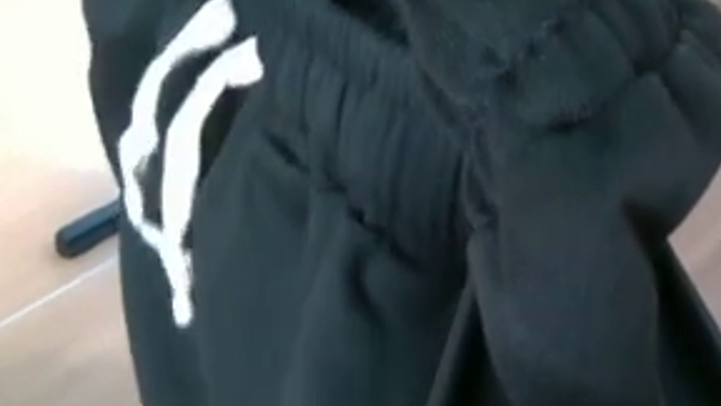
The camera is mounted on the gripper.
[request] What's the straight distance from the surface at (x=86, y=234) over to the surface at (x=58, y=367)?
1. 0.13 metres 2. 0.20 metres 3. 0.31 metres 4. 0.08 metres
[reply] 2. 0.20 metres
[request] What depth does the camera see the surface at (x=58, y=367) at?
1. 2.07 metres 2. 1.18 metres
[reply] 2. 1.18 metres
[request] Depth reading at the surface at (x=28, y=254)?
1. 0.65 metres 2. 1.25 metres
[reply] 2. 1.25 metres
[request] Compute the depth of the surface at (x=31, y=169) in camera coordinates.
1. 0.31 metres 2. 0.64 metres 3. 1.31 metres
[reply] 3. 1.31 metres
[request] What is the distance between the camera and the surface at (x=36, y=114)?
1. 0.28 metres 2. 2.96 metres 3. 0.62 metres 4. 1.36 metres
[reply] 4. 1.36 metres
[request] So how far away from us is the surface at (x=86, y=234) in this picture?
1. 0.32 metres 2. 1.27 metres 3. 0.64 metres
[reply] 2. 1.27 metres
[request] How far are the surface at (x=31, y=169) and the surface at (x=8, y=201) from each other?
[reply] 0.06 metres.
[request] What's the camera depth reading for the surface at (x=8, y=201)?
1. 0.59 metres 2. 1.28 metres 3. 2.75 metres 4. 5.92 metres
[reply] 2. 1.28 metres
